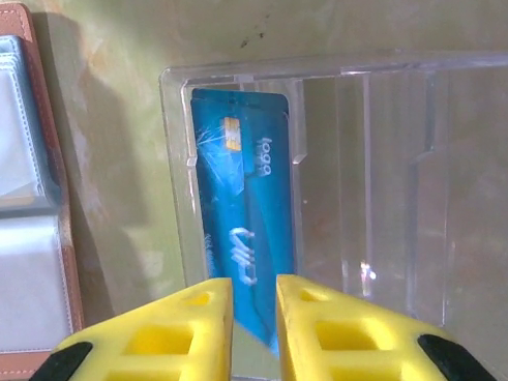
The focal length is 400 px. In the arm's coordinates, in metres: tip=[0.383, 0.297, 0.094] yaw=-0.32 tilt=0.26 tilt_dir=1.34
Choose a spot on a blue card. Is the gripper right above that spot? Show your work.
Blue card: at (243, 199)
Spot straight below the gripper: (256, 228)
Error right in the picture ≈ -0.004 m
Error up in the picture ≈ 0.008 m
Picture right, in the arm's axes = (cos(yaw), sin(yaw)) = (cos(-0.32), sin(-0.32)) = (0.949, -0.315)
Picture up, in the arm's axes = (-sin(yaw), cos(yaw)) = (0.315, 0.949)
Move = error right × picture right + error up × picture up = -0.004 × (0.949, -0.315) + 0.008 × (0.315, 0.949) = (-0.001, 0.009) m
New position = tip + move = (0.383, 0.297) + (-0.001, 0.009) = (0.382, 0.306) m
Distance to move = √((-0.001)² + 0.009²) = 0.009 m
Lined up (within 0.02 m)? 0.009 < 0.02, so yes
